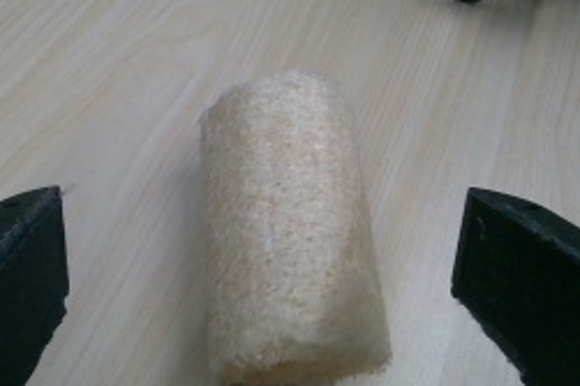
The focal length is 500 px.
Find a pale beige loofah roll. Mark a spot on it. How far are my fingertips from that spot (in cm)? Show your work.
Where the fingertips would meet: at (260, 216), depth: about 11.4 cm
Pale beige loofah roll: at (294, 236), depth: about 12.3 cm
Ahead = object depth - fingertip depth = 12.3 - 11.4 = 0.9 cm
Right of the fingertips: about 0.9 cm
Down from the fingertips: about 0.6 cm
Total distance = sqrt(ahead^2 + right^2 + down^2) = sqrt(0.9^2 + 0.9^2 + 0.6^2) = 1.4 cm
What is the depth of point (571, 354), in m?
0.07
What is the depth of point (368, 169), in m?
0.19
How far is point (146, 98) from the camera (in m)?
0.20
